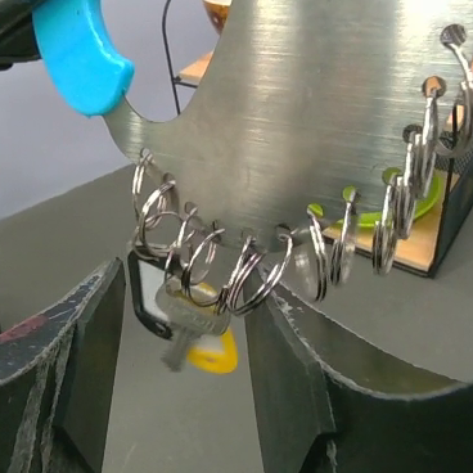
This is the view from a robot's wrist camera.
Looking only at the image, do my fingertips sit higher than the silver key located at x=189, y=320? Yes.
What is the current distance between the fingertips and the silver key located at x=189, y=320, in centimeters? The gap is 1.7 cm.
